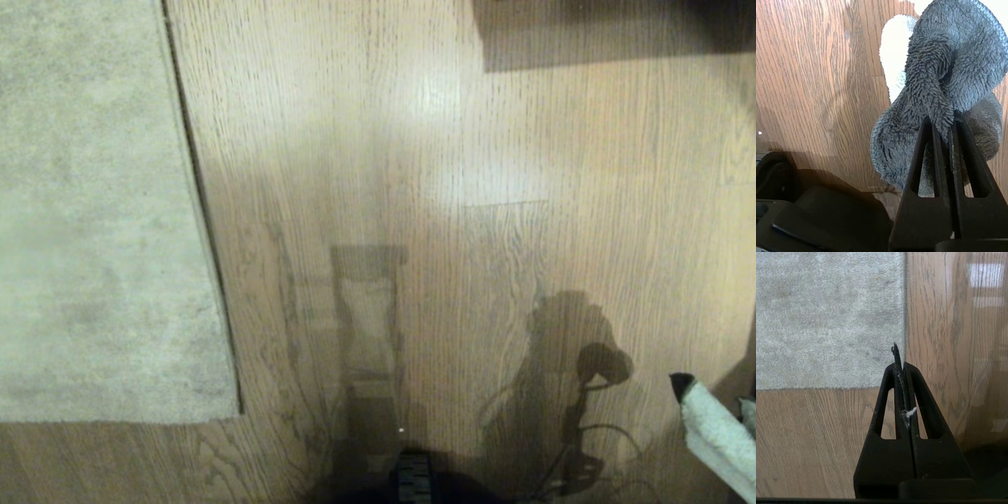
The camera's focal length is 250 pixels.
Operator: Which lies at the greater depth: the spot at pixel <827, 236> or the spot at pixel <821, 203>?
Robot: The spot at pixel <821, 203>.
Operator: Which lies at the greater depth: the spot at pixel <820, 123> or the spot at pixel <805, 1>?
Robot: The spot at pixel <820, 123>.
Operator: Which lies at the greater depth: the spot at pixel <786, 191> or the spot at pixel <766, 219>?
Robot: The spot at pixel <786, 191>.
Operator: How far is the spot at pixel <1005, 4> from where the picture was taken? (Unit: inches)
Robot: 15 inches.
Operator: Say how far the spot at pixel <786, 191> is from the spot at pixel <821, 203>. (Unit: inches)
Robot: 4 inches.
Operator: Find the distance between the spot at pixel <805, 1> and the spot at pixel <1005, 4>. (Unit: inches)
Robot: 13 inches.
